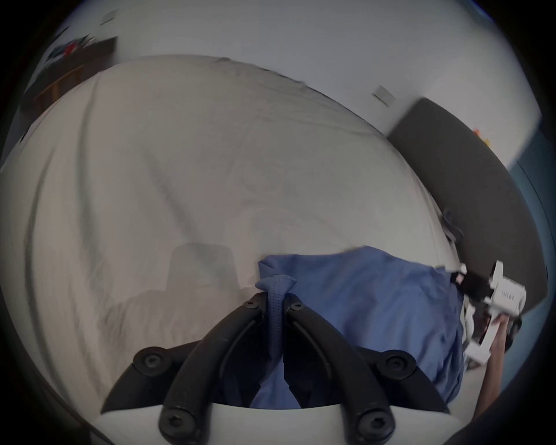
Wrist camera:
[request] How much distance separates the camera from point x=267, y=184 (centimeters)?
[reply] 18.5
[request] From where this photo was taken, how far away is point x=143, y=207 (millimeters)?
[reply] 115
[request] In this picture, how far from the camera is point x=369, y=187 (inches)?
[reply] 11.7
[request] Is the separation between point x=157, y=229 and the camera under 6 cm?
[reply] No
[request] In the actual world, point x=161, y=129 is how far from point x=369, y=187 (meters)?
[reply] 0.373
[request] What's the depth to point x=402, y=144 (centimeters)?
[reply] 88.9
